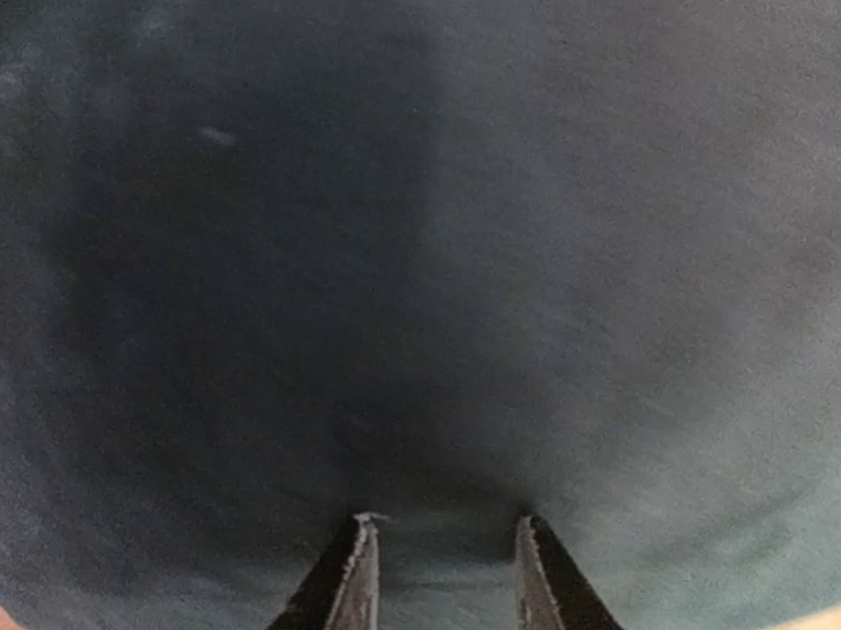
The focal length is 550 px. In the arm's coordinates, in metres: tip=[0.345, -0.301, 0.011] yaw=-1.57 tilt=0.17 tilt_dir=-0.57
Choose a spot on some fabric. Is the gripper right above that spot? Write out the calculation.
Fabric: at (446, 195)
Going straight down, the gripper lands at: (444, 532)
Offset right in the image ~ 0.000 m
Offset up in the image ~ 0.064 m
Image right, in the arm's axes = (cos(yaw), sin(yaw)) = (cos(-1.57), sin(-1.57)) = (0.001, -1.000)
Image up, in the arm's axes = (-sin(yaw), cos(yaw)) = (1.000, 0.001)
Move = offset right * image right + offset up * image up = 0.000 * (0.001, -1.000) + 0.064 * (1.000, 0.001) = (0.064, 0.000) m
Target = tip + move = (0.345, -0.301) + (0.064, 0.000) = (0.409, -0.301) m
Length of the move = sqrt(0.064**2 + 0.000**2) = 0.064 m
Lined up (within 0.02 m)? 0.064 >= 0.02, so no
